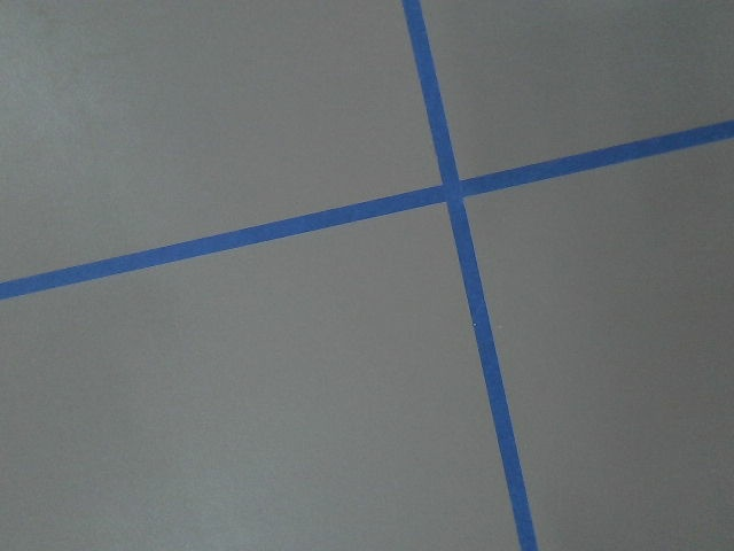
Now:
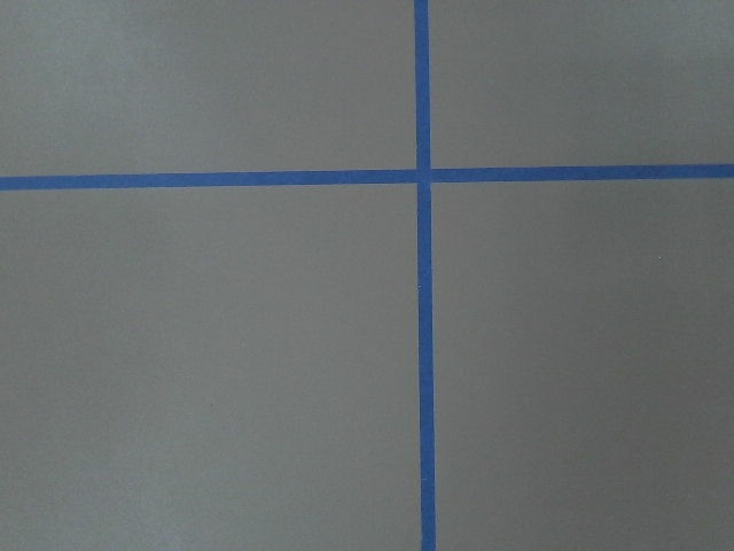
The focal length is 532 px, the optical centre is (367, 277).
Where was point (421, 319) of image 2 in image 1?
[483, 360]
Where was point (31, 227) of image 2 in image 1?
[1, 347]
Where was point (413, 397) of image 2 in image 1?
[492, 452]
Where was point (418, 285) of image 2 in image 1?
[471, 321]
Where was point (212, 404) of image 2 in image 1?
[261, 506]
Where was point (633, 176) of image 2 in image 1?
[702, 140]
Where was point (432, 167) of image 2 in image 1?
[461, 178]
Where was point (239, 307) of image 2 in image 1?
[267, 389]
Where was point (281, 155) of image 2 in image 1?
[277, 201]
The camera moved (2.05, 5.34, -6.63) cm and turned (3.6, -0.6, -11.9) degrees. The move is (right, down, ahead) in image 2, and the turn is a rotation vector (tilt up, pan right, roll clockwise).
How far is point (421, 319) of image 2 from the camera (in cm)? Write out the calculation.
In image 1: (483, 360)
Lens distortion: small
Corrected for the turn = (483, 360) rotated by (-3.6, 0.6, 11.9) degrees = (467, 418)
Shift in y = 418 - 319 = 99 px
Pixels from centre = 418 - 277 = 141 px
Depth = (focal length * move down - pixels from centre * move ahead) / shift = (532 * 5.34 - 141 * (-6.63)) / 99 = (2840.88 - (-934.83)) / 99 = 3775.71 / 99 = 38.1 cm
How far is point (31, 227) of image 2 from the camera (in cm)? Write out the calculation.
In image 1: (1, 347)
Lens distortion: small
Corrected for the turn = (1, 347) rotated by (-3.6, 0.6, 11.9) degrees = (-3, 304)
Shift in y = 304 - 227 = 77 px
Pixels from centre = 304 - 277 = 27 px
Depth = (focal length * move down - pixels from centre * move ahead) / shift = (532 * 5.34 - 27 * (-6.63)) / 77 = (2840.88 - (-179.01)) / 77 = 3019.89 / 77 = 39.2 cm
